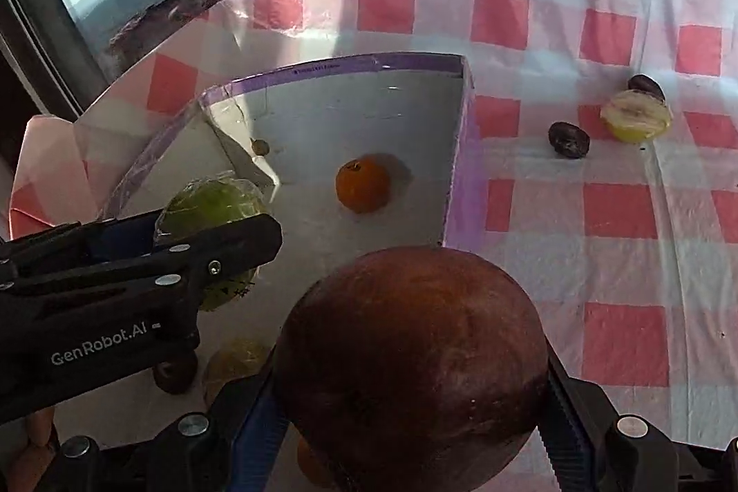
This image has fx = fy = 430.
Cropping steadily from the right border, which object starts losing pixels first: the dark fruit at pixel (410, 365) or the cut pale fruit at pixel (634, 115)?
the cut pale fruit

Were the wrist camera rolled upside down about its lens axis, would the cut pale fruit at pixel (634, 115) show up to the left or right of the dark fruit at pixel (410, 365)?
left

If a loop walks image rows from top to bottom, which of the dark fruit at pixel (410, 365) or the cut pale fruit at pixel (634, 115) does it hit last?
the dark fruit

